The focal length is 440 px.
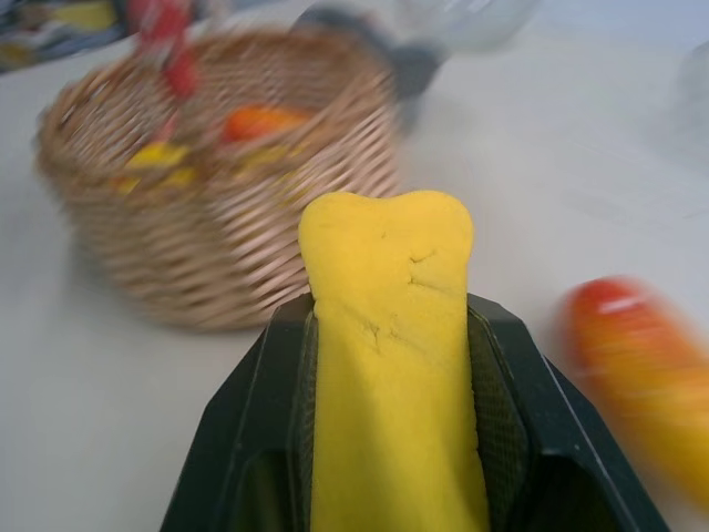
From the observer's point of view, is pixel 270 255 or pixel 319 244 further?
pixel 270 255

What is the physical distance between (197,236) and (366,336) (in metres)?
0.134

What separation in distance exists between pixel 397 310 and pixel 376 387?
0.62 inches

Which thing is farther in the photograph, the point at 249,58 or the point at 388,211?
the point at 249,58

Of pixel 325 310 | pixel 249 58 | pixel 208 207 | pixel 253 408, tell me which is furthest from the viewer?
pixel 249 58

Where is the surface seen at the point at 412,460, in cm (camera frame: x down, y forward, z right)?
(3.0, 6.8, 1.0)

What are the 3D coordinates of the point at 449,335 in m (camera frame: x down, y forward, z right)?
(0.013, 0.081, 0.018)

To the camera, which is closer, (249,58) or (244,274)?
(244,274)

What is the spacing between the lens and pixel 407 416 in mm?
71

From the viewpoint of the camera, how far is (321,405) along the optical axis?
0.076 m

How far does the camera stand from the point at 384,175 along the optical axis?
0.240 m

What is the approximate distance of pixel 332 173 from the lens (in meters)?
0.204

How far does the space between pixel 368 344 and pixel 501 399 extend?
0.024m

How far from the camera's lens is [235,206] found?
0.605ft

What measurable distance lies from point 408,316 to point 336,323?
0.53 inches

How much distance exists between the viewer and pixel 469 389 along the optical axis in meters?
0.076

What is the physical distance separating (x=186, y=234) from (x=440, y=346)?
14.4 centimetres

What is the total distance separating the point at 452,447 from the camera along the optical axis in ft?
0.230

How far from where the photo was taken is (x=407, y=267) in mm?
89

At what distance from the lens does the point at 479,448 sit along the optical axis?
7.1cm

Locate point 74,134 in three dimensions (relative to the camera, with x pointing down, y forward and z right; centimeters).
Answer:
(-7.7, 25.4, -16.1)

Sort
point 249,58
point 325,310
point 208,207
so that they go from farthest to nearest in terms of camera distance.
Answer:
point 249,58 > point 208,207 > point 325,310

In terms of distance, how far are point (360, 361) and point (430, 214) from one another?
0.133 feet
